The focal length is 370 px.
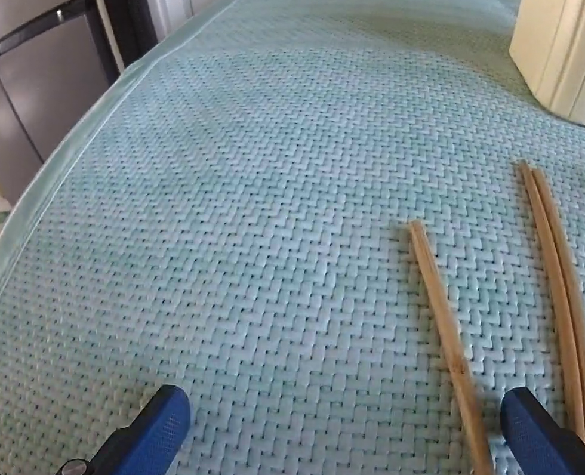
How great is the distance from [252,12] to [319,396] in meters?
0.394

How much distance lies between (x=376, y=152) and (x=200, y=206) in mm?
88

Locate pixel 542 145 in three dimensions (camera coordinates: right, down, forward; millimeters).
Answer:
(141, -59, 173)

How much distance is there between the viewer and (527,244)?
0.132 metres

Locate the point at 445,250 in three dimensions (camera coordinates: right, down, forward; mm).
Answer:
(59, 4, 134)

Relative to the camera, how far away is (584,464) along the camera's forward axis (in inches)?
1.99

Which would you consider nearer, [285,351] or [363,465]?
[363,465]

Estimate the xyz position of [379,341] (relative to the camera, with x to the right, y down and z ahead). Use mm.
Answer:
(28, 34, 115)

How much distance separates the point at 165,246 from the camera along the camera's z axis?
0.501ft

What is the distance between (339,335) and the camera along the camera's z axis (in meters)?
0.119

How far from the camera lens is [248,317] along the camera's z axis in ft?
0.416

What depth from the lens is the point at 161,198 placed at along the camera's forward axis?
0.567ft

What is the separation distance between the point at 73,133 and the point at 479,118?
279 millimetres

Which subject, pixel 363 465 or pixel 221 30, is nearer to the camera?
pixel 363 465

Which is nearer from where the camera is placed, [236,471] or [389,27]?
[236,471]

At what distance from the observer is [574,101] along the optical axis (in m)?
0.177

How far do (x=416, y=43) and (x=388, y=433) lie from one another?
0.287 m

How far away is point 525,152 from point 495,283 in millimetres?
94

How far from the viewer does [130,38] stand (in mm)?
613

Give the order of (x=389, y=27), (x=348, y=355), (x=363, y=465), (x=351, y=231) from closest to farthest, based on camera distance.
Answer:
(x=363, y=465), (x=348, y=355), (x=351, y=231), (x=389, y=27)

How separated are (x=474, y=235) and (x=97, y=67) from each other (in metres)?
0.847

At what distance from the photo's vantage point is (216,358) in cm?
11.8

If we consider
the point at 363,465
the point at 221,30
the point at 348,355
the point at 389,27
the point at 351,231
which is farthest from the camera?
the point at 221,30
